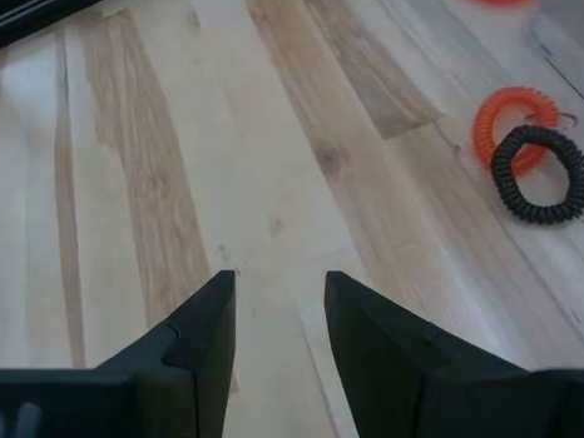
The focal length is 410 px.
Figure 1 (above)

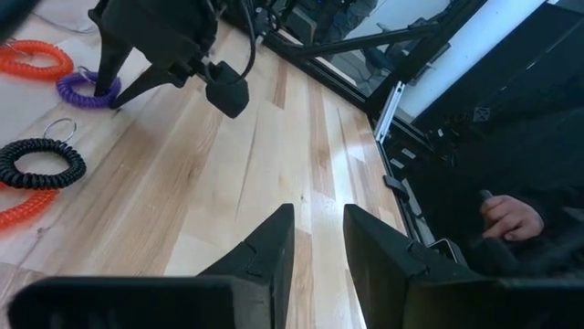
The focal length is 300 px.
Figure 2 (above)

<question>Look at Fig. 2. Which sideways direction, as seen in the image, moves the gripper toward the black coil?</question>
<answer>left</answer>
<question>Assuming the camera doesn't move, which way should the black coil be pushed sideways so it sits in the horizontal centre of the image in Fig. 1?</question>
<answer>left</answer>
